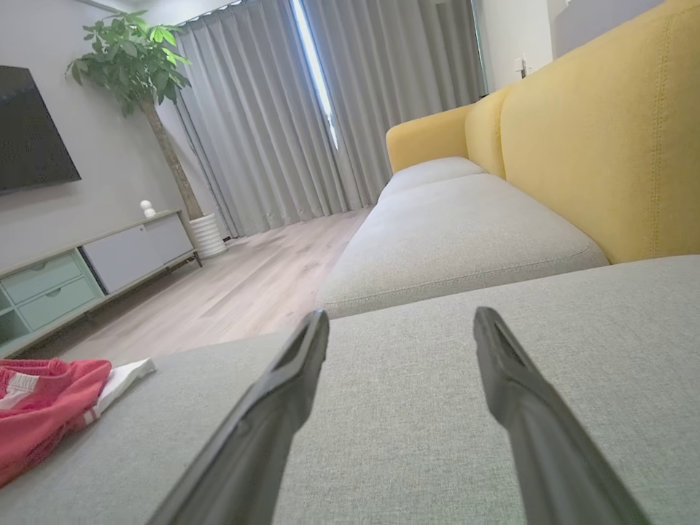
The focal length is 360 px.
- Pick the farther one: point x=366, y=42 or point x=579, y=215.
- point x=366, y=42
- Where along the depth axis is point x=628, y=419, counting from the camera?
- 20.0 cm
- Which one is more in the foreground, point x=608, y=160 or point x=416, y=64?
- point x=608, y=160
